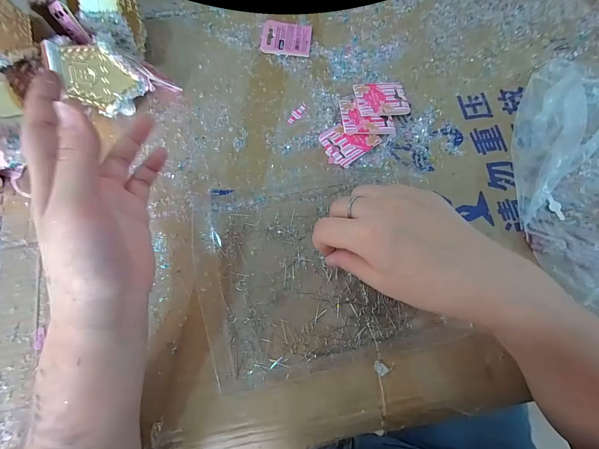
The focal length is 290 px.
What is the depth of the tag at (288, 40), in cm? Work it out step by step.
Endpoints: (261, 35), (311, 42)
Real size ≈ 6.2 cm
Size in the image = √((311 − 261)² + (42 − 35)²) = 50 px
Depth = focal length × real size ÷ size in the image = 290 × 6.2 ÷ 50 = 36.0 cm
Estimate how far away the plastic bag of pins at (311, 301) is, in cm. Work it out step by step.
Endpoints: (217, 378), (445, 321)
Real size ≈ 23.4 cm
Size in the image = √((445 − 217)² + (378 − 321)²) = 235 px
Depth = focal length × real size ÷ size in the image = 290 × 23.4 ÷ 235 = 28.9 cm
